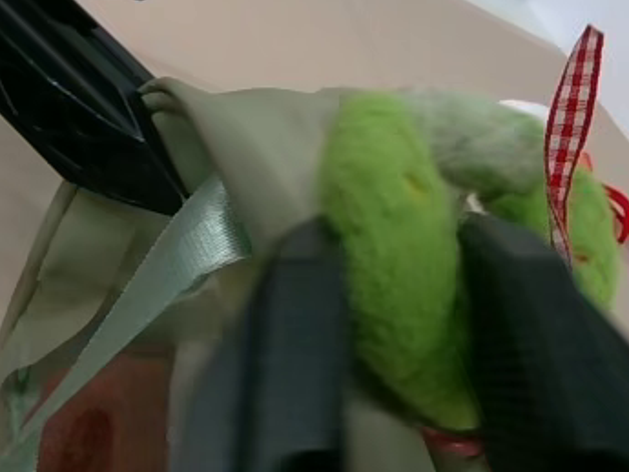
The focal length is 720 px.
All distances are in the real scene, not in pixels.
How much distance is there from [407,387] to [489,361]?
0.012 meters

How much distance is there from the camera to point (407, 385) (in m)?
0.090

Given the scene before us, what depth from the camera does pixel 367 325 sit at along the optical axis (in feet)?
0.288

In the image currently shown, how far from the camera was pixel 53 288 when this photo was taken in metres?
0.180

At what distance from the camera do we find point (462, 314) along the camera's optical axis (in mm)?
92

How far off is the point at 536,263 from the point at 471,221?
0.051 feet

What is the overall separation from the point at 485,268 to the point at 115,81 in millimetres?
92

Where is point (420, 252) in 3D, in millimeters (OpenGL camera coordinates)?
(13, -2, -89)

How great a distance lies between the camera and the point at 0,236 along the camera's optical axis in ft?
0.861

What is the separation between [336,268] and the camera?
82 millimetres

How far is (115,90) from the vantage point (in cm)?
14.3

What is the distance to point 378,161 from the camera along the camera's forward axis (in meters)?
0.094

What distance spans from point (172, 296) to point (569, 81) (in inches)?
3.31

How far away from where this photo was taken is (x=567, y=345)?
7.1cm

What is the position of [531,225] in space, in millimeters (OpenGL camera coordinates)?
(34, 2, -114)

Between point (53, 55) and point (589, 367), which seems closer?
point (589, 367)

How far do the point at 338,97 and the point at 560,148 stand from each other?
38mm

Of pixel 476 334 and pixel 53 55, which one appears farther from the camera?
pixel 53 55

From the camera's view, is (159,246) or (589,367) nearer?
(589,367)

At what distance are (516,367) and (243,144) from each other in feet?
0.181

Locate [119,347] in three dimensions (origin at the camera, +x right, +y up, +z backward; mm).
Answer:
(-32, -18, -123)
